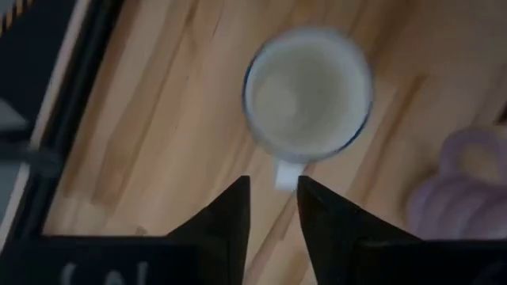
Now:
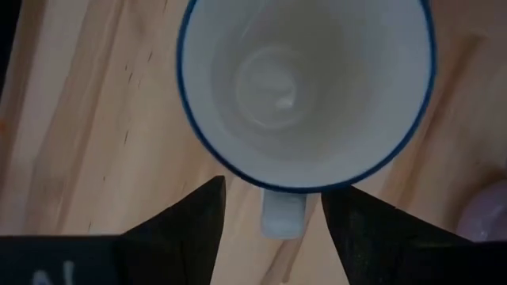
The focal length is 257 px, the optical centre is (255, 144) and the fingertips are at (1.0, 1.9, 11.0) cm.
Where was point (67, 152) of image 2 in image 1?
[133, 135]
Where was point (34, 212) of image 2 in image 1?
[104, 178]
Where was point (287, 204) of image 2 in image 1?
[293, 165]
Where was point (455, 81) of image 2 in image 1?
[408, 105]
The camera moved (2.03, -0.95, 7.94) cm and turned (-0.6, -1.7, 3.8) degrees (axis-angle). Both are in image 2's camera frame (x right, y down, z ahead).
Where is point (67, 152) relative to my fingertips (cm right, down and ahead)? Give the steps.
In image 1: (133, 135)
Lens distortion: small
With the camera's turn undone = (133, 135) rotated by (0.6, 1.7, -3.8) degrees = (142, 140)
Shift in x = 142 - 67 = 75 px
Pixels from centre = 142 - 255 = -113 px
Depth = (focal length * move right - pixels from centre * move ahead) / shift = (257 * 2.03 - (-113) * 7.94) / 75 = (521.71 - (-897.22)) / 75 = 1418.93 / 75 = 18.9 cm
Right of the camera = (x - centre x) * depth / focal length = (67 - 255) * 18.9 / 257 = -13.8 cm
Down from the camera = (y - centre y) * depth / focal length = (152 - 144) * 18.9 / 257 = 0.6 cm
Offset = (right, down, depth) - fingertips = (-13.8, 0.6, 18.9) - (1.0, 1.9, 11.0) = (-14.8, -1.3, 7.9) cm
Is that point where the fingertips would close? no
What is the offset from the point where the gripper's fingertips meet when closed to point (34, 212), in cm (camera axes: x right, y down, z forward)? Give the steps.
In image 1: (104, 178)
Lens distortion: small
With the camera's turn undone = (104, 178) rotated by (0.6, 1.7, -3.8) degrees = (117, 184)
Shift in x = 117 - 34 = 83 px
Pixels from centre = 117 - 255 = -138 px
Depth = (focal length * move right - pixels from centre * move ahead) / shift = (257 * 2.03 - (-138) * 7.94) / 83 = (521.71 - (-1095.72)) / 83 = 1617.43 / 83 = 19.5 cm
Right of the camera ≈ -17.0 cm
Down from the camera ≈ 5.2 cm
Offset = (right, down, depth) - fingertips = (-17.0, 5.2, 19.5) - (1.0, 1.9, 11.0) = (-18.0, 3.3, 8.5) cm
Is that point where the fingertips would close? no
